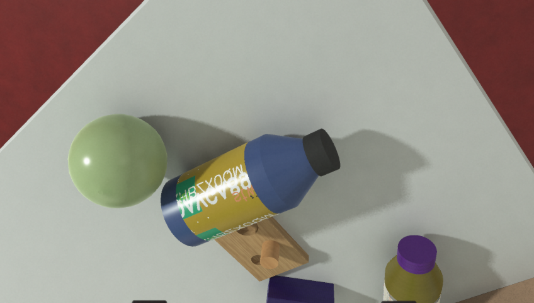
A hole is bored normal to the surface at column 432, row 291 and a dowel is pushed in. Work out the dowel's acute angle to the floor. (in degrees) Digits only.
50

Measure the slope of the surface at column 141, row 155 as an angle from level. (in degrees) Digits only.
63

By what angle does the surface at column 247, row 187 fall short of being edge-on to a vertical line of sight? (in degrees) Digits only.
60

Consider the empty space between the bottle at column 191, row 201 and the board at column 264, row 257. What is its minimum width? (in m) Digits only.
0.012

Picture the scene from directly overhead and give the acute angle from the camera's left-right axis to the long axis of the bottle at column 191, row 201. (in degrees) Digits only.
32

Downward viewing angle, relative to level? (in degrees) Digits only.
53

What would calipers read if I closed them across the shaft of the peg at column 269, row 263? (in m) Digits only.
0.016

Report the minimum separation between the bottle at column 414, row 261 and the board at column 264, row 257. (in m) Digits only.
0.067

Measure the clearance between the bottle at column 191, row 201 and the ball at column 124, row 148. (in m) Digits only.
0.005

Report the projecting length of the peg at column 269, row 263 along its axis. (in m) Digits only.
0.019

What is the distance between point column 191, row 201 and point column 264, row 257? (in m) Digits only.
0.096

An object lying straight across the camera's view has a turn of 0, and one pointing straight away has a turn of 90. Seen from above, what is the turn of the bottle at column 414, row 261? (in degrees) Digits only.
83

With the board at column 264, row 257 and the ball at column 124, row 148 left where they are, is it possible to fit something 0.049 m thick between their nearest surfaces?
Yep

